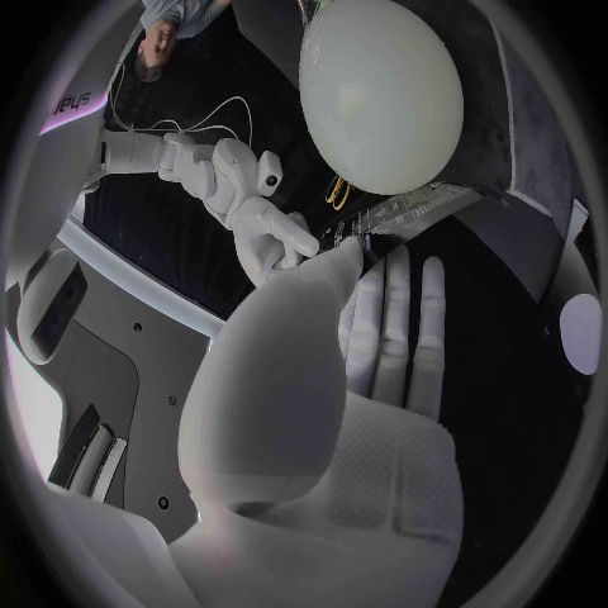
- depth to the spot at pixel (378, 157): 0.110 meters.
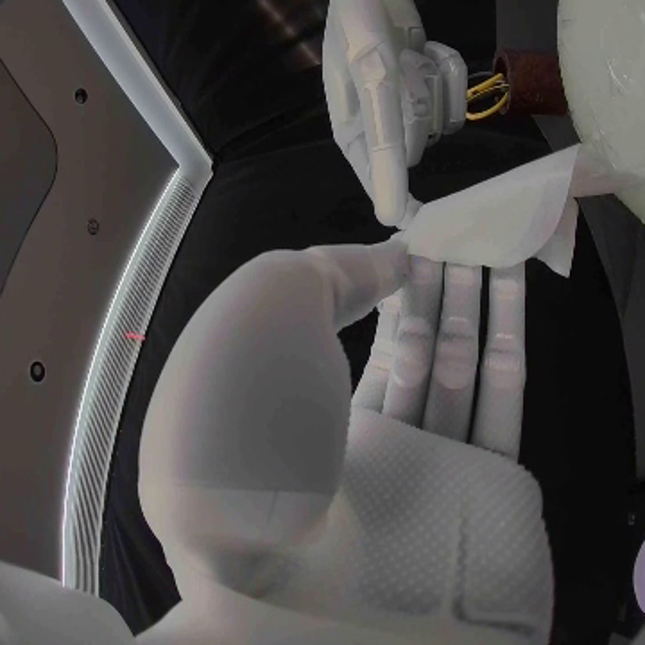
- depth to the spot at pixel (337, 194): 0.744 meters.
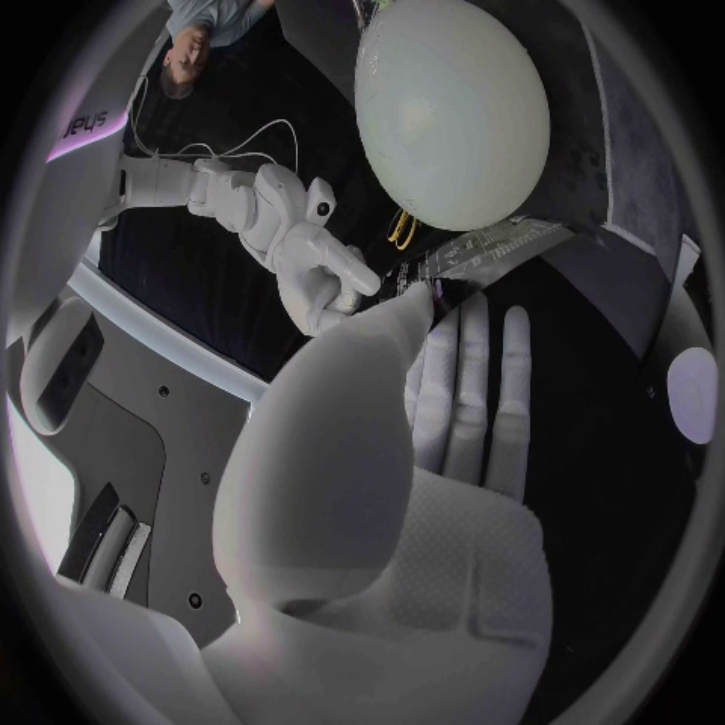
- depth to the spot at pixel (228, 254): 0.914 meters.
